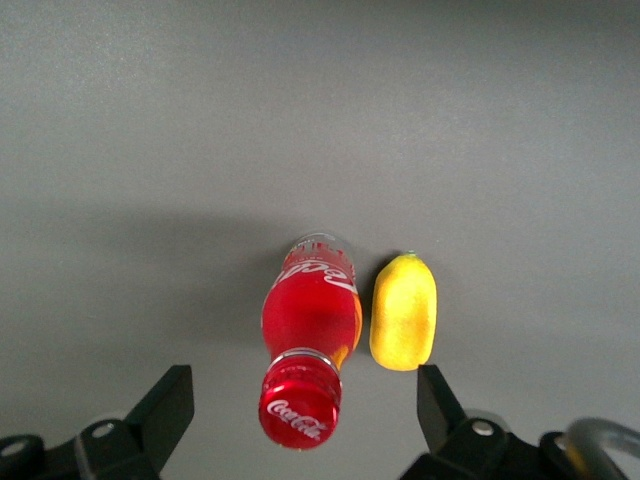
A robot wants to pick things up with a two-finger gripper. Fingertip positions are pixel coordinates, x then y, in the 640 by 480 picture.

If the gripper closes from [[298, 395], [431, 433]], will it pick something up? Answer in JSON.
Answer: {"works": false, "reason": "finger_hits_object"}

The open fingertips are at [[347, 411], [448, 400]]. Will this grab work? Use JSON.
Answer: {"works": false, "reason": "finger_hits_object"}

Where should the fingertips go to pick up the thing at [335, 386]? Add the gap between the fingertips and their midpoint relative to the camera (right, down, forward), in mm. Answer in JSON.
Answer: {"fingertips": [[242, 357], [366, 369]], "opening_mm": 47, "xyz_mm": [-8, 46, 145]}

